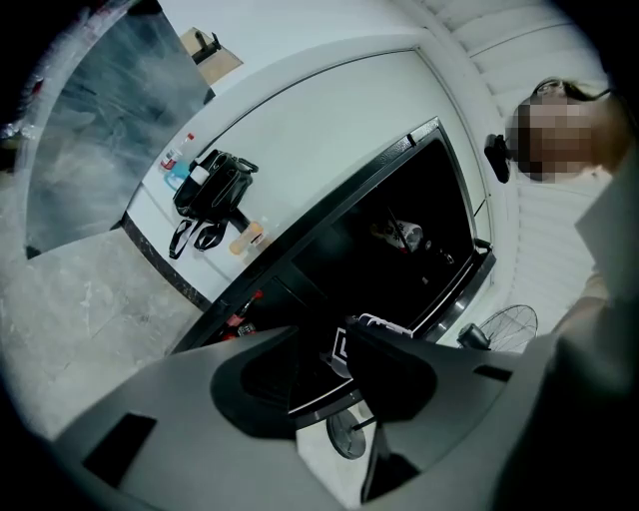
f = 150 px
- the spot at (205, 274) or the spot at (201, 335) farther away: The spot at (205, 274)
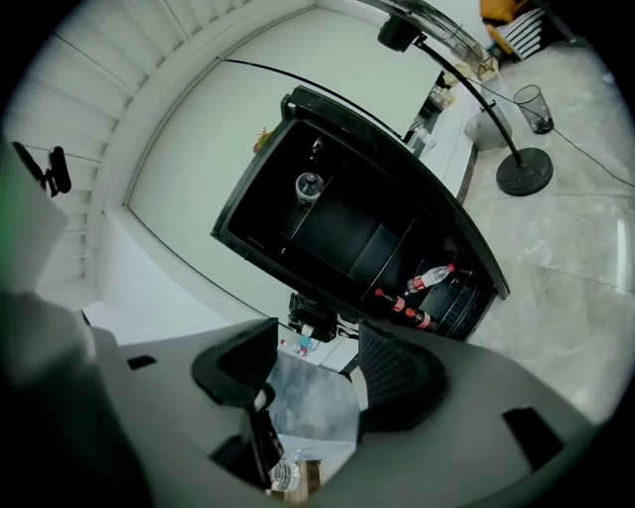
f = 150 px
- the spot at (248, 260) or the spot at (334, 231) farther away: The spot at (334, 231)
